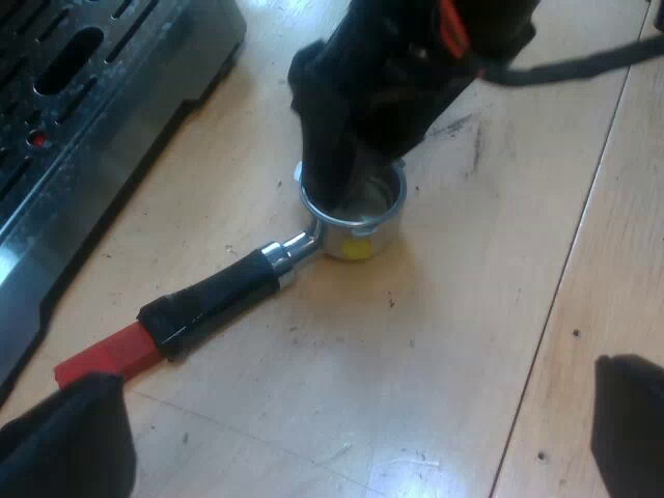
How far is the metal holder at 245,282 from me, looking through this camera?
Approx. 13.1 in
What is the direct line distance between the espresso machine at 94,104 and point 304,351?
Approx. 7.1 in
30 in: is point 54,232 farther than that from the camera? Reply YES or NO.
NO
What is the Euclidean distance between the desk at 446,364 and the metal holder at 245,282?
Approx. 4.6 in
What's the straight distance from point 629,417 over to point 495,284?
Approx. 10.1 in
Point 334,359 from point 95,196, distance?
Approx. 6.3 in
